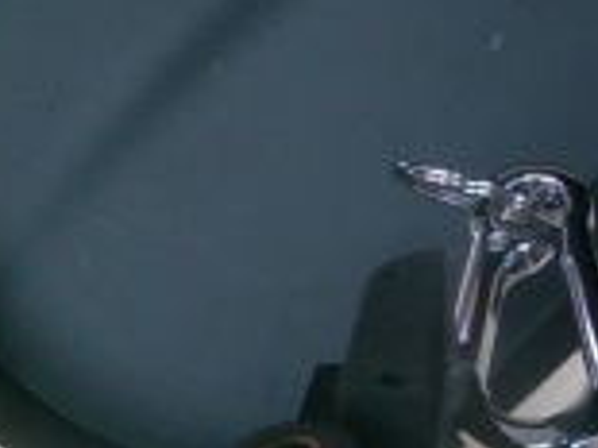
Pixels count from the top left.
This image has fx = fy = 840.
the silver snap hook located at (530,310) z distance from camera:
0.20 m.
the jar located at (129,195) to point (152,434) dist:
Not visible.
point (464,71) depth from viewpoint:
0.20 m.
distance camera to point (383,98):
0.20 m.
